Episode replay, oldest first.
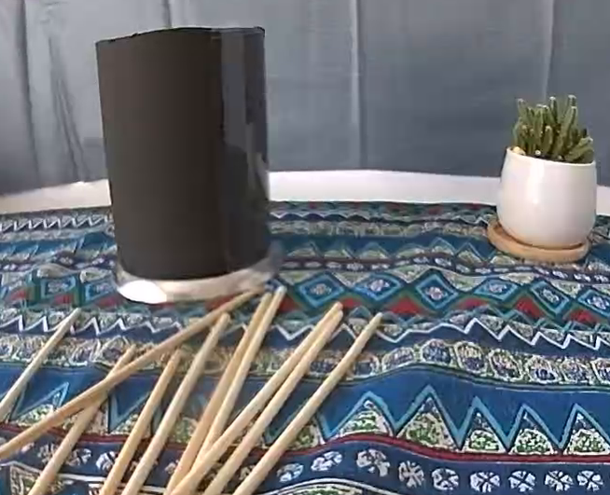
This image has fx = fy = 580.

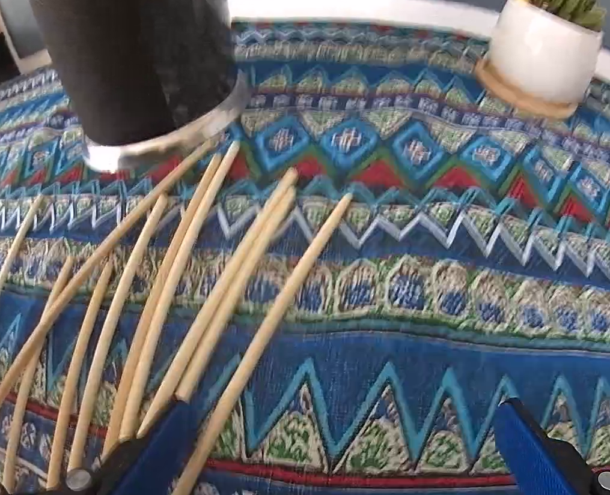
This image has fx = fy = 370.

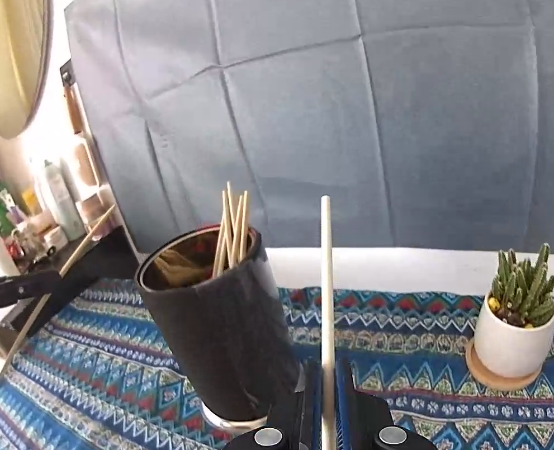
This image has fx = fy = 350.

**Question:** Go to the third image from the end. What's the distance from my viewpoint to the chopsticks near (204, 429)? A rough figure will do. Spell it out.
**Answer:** Twenty-two centimetres

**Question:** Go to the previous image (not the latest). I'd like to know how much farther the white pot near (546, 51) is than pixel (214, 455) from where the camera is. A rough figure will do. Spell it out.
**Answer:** Seven centimetres

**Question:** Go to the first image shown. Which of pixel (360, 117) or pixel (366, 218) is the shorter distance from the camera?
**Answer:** Pixel (366, 218)

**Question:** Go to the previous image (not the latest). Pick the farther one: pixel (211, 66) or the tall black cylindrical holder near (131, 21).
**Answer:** Pixel (211, 66)

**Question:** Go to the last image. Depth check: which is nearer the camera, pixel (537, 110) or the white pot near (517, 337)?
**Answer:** The white pot near (517, 337)

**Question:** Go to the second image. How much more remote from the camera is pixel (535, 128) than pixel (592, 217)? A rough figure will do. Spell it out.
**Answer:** Four centimetres

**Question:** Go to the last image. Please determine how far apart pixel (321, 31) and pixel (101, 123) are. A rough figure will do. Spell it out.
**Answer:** Forty-eight centimetres

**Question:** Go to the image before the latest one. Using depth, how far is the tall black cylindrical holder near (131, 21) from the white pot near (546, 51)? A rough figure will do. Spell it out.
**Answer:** Twenty-three centimetres

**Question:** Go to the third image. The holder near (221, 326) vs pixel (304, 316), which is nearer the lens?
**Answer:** The holder near (221, 326)

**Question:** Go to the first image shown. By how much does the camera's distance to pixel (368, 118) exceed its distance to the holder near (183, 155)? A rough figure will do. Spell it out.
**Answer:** Twenty-nine centimetres

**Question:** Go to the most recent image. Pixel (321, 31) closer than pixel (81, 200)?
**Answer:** Yes

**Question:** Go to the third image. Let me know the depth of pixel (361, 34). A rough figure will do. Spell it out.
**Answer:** Thirty-seven centimetres

